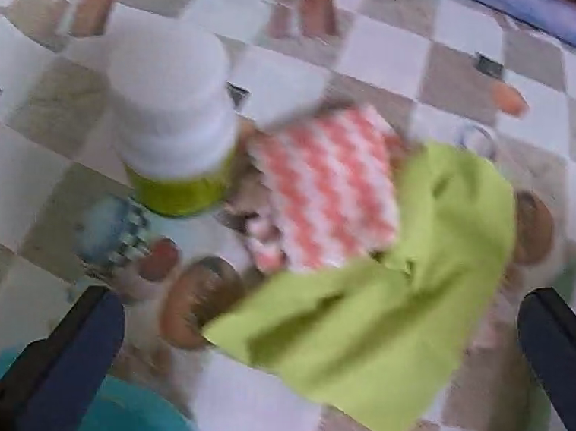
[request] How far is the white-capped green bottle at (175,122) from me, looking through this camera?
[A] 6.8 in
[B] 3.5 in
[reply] A
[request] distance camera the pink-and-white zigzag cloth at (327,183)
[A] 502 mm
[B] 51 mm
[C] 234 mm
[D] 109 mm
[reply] C
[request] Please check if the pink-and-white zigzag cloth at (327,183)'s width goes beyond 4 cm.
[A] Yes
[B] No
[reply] A
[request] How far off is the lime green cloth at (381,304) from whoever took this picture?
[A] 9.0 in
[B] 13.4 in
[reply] A
